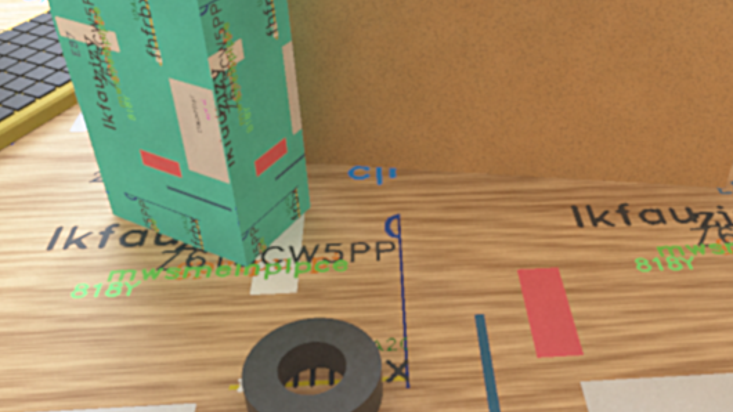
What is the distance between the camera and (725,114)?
46.0 centimetres

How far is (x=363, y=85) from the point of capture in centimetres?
49.2

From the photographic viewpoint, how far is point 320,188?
1.681ft

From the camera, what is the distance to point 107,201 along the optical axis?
0.513m

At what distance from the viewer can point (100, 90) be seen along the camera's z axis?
0.435 meters

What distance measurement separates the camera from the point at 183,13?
36.7 cm

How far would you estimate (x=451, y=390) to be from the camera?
37.5 cm

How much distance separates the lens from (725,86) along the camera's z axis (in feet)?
1.474

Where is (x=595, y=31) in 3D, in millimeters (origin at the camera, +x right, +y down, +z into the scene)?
(132, -101, 444)

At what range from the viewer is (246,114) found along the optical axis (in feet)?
1.354
